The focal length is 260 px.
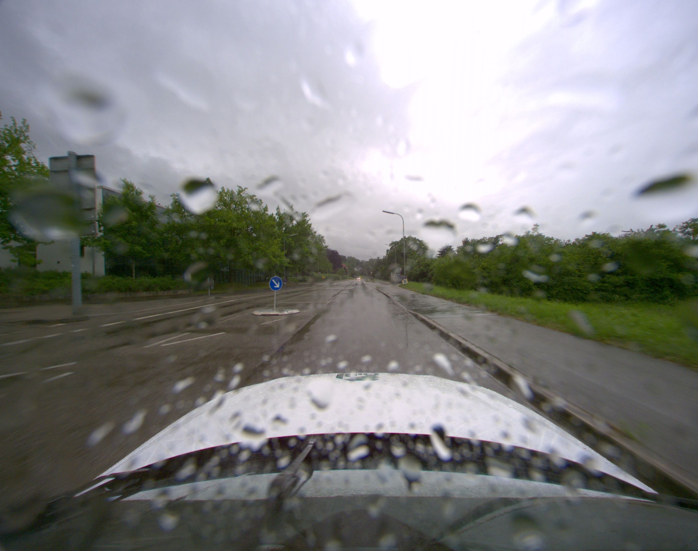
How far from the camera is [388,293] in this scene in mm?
19105

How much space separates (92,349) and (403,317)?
27.0 ft

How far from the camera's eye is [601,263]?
1008 inches

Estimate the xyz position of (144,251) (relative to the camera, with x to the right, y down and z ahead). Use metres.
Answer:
(-17.40, -1.84, 21.70)

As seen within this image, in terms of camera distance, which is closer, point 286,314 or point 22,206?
point 286,314

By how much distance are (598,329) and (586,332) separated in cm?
23

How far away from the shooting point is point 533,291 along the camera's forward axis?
24.2 meters

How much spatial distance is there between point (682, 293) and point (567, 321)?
31651mm

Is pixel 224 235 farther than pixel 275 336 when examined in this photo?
Yes

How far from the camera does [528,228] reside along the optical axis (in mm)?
27761

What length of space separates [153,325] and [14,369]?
3820 millimetres

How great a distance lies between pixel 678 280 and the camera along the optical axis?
2438 cm

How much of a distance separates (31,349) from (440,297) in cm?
1442

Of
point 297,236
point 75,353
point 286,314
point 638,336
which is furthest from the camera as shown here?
point 297,236

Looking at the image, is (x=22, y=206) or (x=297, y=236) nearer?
(x=22, y=206)

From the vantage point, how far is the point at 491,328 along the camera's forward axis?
638cm

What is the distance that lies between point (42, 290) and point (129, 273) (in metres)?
8.47

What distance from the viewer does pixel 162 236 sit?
2550 cm

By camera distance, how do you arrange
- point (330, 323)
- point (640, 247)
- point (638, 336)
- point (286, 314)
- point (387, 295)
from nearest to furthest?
1. point (638, 336)
2. point (330, 323)
3. point (286, 314)
4. point (387, 295)
5. point (640, 247)

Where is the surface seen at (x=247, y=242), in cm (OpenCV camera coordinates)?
(-1156, -334, 2839)

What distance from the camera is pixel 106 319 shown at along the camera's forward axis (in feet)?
31.2

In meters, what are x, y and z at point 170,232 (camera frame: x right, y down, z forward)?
(-18.13, -4.04, 25.78)

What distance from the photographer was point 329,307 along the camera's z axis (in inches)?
478
